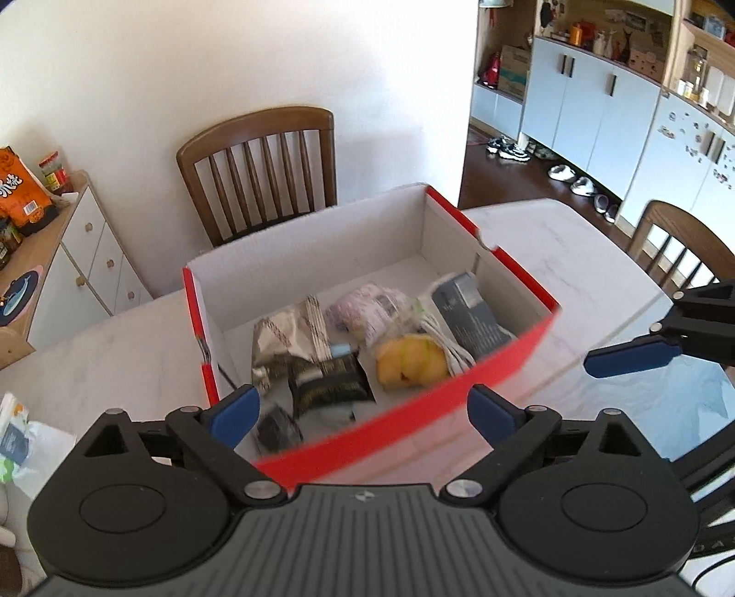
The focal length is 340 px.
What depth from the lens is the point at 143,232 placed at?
912mm

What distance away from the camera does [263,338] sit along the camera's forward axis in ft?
1.046

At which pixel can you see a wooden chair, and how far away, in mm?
(277, 123), 836 mm

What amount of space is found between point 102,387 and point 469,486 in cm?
43.9

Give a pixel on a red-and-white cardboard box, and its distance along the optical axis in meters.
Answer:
(414, 409), 0.225 meters

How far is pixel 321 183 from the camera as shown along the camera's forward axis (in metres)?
1.008

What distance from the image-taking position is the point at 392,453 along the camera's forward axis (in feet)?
0.942

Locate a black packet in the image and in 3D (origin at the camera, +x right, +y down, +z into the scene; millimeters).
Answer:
(329, 384), at (-28, 64, 267)

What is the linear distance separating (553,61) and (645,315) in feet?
7.140

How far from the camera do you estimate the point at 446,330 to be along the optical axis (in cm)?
32.7

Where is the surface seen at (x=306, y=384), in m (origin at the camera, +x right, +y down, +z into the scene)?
(-0.047, 0.065, 0.269)

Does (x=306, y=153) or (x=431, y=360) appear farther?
(x=306, y=153)

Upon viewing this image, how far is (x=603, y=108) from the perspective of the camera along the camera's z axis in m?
1.436

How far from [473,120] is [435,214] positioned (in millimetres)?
2791

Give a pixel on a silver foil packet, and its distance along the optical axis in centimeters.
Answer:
[285,340], 31.2 centimeters

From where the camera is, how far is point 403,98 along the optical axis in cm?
97.1

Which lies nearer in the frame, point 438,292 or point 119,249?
point 438,292

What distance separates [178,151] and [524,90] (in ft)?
7.724

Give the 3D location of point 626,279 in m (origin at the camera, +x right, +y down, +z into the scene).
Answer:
(0.405, -0.037, 0.417)

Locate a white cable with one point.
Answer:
(448, 345)

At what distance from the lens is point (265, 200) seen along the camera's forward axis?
1009 millimetres

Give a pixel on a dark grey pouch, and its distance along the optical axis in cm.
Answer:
(469, 312), 30.9 cm

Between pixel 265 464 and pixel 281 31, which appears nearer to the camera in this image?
pixel 265 464
